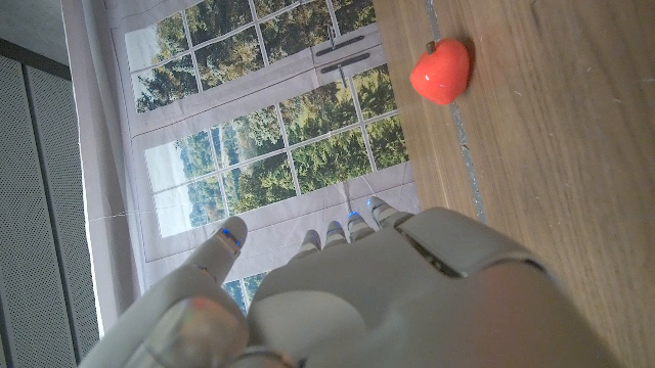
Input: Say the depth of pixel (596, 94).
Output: Its depth is about 13.4 cm.
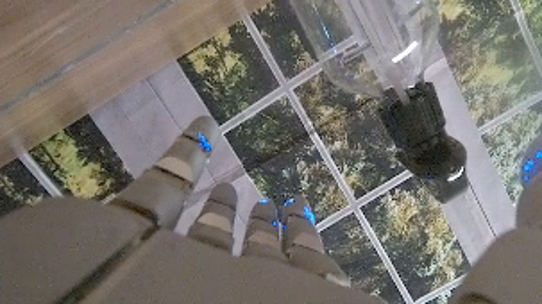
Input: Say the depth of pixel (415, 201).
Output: Its depth is about 59.3 cm.
